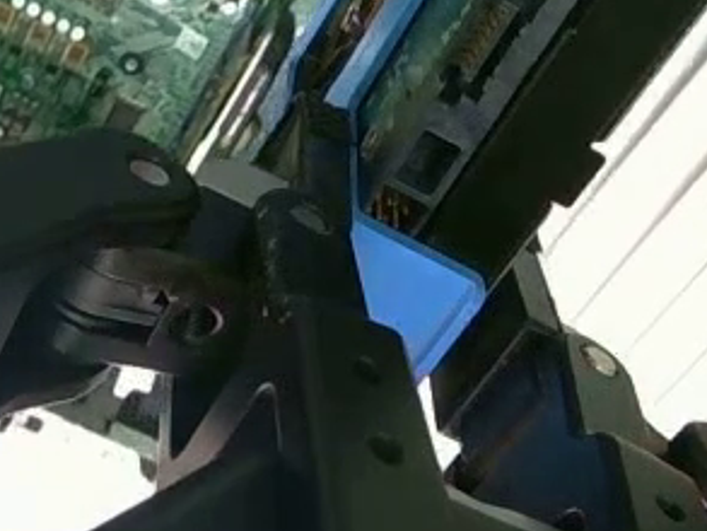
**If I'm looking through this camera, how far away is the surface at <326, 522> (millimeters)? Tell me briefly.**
The surface at <326, 522> sits 71 mm from the camera.

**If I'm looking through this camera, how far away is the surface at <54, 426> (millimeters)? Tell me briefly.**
The surface at <54, 426> sits 365 mm from the camera.

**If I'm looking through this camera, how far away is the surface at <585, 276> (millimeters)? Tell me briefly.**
The surface at <585, 276> sits 536 mm from the camera.

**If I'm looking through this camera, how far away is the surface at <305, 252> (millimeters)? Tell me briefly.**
The surface at <305, 252> sits 108 mm from the camera.

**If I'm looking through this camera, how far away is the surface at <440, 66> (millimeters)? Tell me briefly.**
The surface at <440, 66> sits 126 mm from the camera.

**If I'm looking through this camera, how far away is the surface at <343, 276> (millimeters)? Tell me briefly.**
The surface at <343, 276> sits 107 mm from the camera.

